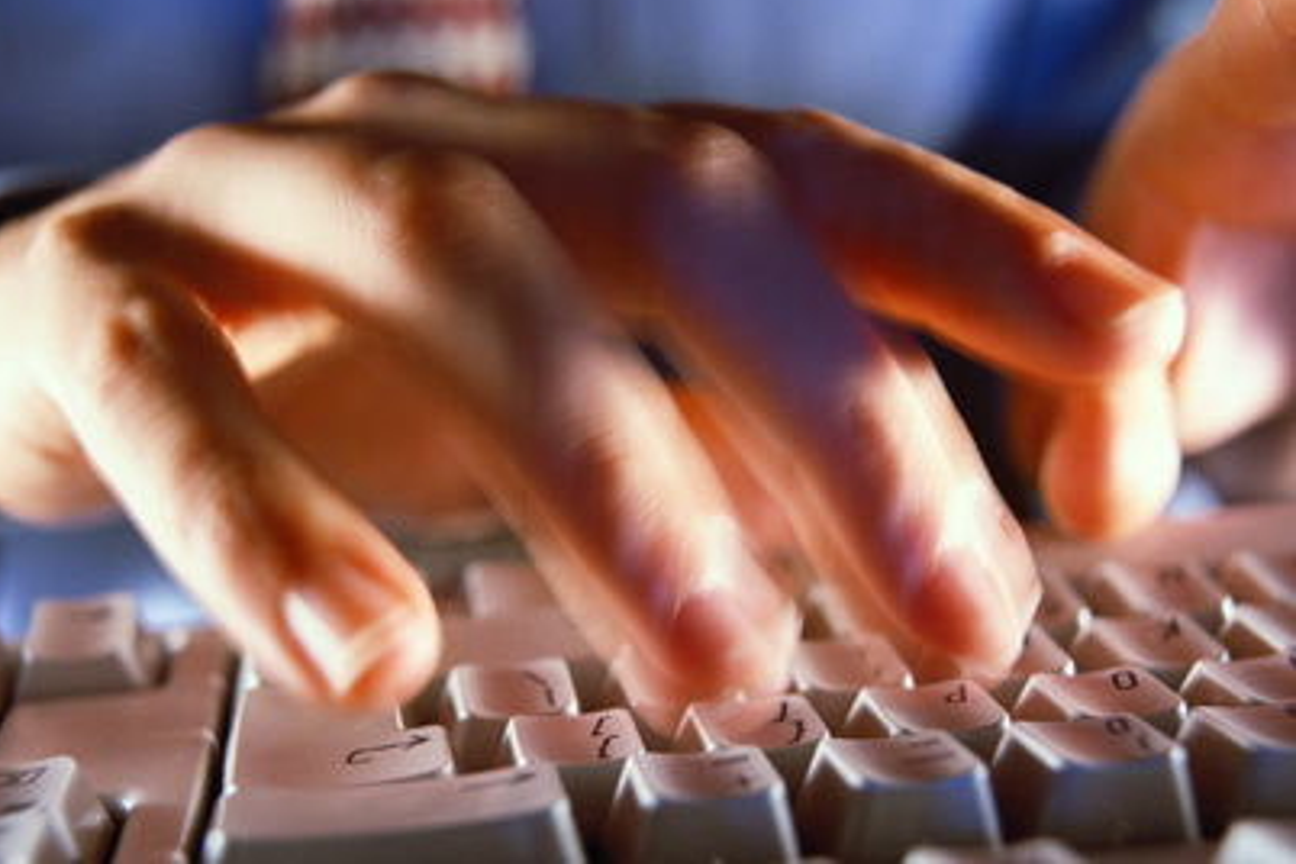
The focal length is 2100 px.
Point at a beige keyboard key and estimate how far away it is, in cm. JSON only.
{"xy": [327, 746], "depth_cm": 24.0}
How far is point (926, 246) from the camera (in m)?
0.26
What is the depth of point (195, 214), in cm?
29.2
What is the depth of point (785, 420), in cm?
25.2
